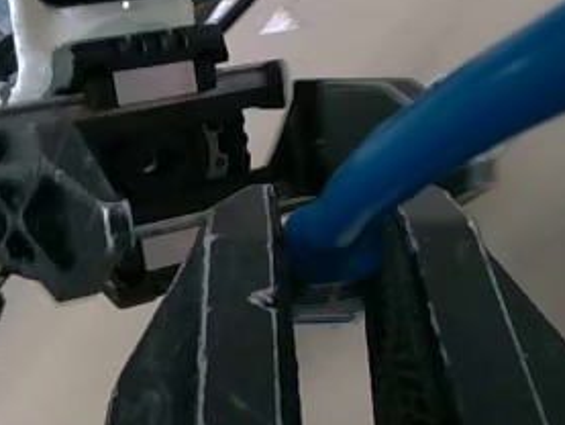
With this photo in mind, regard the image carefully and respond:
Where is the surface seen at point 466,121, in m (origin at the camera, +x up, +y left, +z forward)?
(0.007, -0.014, 0.063)

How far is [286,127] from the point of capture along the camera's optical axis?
0.21m

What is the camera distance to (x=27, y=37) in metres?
0.19

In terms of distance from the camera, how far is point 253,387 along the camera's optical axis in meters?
0.06

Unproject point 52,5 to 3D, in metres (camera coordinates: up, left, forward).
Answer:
(0.048, 0.053, 0.180)

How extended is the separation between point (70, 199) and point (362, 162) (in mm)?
95

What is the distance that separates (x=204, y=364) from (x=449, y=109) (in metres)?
0.03

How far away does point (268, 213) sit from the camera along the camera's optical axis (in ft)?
0.28

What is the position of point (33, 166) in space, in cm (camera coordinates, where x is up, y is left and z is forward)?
(0.9, 5.1, 16.4)

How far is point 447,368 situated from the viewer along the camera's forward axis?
0.07 m

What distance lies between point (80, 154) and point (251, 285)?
9.7 centimetres

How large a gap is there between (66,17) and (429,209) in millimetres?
133

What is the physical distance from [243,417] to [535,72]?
33 mm

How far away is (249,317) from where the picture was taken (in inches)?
2.75

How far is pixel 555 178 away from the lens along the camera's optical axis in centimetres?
27.6

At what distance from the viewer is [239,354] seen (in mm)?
66

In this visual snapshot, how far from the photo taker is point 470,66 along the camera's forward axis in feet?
0.21
